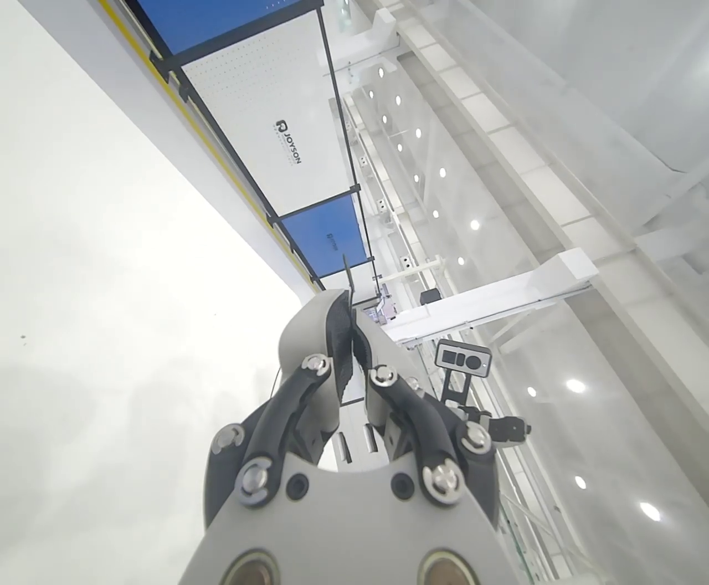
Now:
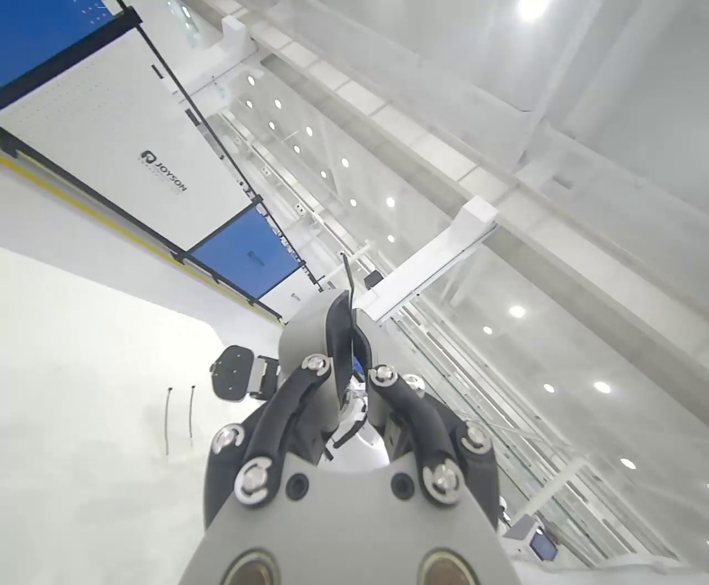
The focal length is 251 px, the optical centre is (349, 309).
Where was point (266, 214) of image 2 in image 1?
[357, 203]
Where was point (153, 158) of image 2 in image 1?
[284, 128]
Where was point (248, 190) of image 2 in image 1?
[351, 177]
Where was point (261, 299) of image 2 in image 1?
[322, 279]
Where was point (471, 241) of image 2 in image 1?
[553, 293]
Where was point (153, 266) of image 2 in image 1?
[248, 222]
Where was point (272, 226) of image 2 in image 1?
[358, 216]
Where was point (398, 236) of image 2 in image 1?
[469, 261]
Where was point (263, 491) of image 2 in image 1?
on the gripper
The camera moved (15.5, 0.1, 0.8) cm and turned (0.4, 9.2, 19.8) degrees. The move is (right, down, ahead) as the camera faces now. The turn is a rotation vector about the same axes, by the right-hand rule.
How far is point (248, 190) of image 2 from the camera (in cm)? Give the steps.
In image 1: (351, 177)
Lens distortion: small
With the camera's turn undone = (351, 177) rotated by (-0.4, -9.2, -19.8) degrees = (265, 190)
Parallax in x = 265 - 248 = 17 px
Pixels from centre = 265 - 349 = -84 px
Depth = (focal length × move right - pixels from centre × move ahead) / parallax = (251 × 15.5 - (-84) × 0.8) / 17 = (3890.5 - (-67.2)) / 17 = 3957.7 / 17 = 232.8 cm
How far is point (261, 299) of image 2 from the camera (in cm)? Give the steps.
In image 1: (322, 279)
Lens distortion: small
With the camera's turn undone = (322, 279) rotated by (-0.4, -9.2, -19.8) degrees = (272, 298)
Parallax in x = 272 - 261 = 11 px
Pixels from centre = 272 - 349 = -77 px
Depth = (focal length × move right - pixels from centre × move ahead) / parallax = (251 × 15.5 - (-77) × 0.8) / 11 = (3890.5 - (-61.6)) / 11 = 3952.1 / 11 = 359.3 cm
